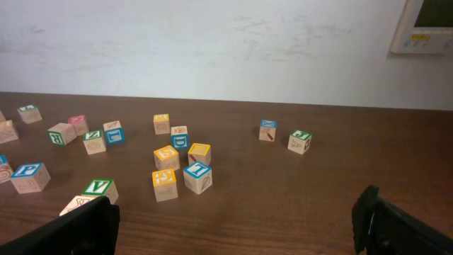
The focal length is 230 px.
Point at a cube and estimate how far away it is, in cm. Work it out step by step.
Location: (30, 178)
Opposite edges: (28, 163), (32, 192)
Apparent size = √((32 − 28)² + (192 − 163)²) = 29 px
Physical size ≈ 4.2 cm
Distance = focal length × physical size ÷ apparent size = 230 × 4.2 ÷ 29 = 33.3 cm
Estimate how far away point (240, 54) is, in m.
0.572
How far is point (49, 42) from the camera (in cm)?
59.9
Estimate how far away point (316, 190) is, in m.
0.342
